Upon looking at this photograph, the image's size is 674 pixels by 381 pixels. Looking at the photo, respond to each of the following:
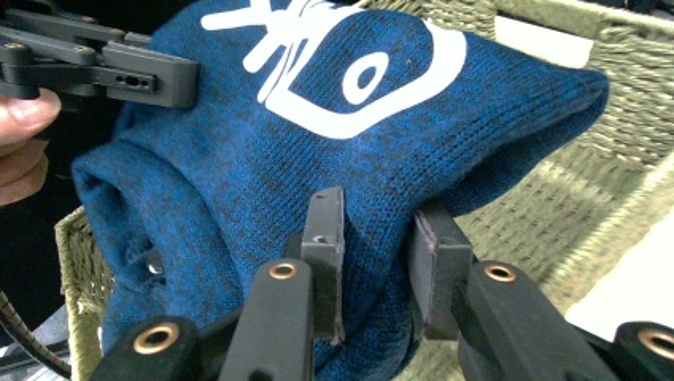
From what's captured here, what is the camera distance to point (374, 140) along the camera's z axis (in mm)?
99

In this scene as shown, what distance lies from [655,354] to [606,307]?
0.228 metres

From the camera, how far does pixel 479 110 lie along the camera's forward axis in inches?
3.31

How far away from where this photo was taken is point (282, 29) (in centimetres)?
16.3

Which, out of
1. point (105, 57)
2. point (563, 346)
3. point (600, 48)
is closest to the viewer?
point (563, 346)

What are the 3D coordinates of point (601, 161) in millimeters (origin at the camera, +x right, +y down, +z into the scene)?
(215, -24, 277)

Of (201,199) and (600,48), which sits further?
(600,48)

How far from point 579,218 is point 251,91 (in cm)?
25.2

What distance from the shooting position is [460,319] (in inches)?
2.75

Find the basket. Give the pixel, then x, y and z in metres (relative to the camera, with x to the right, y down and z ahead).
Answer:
(638, 111), at (0.207, -0.054, 0.236)

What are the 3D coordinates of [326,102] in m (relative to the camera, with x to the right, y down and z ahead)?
(-0.004, -0.033, 0.128)

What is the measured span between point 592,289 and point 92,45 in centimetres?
34.8

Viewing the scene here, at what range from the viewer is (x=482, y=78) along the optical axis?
0.299 feet

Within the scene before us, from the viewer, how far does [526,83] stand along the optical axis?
3.36 inches

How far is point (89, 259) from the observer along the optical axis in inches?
10.48

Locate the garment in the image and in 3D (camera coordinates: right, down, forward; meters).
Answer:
[263,159], at (-0.028, -0.012, 0.134)

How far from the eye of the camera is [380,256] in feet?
0.278

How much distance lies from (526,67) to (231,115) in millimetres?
124

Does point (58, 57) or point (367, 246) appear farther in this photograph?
point (58, 57)
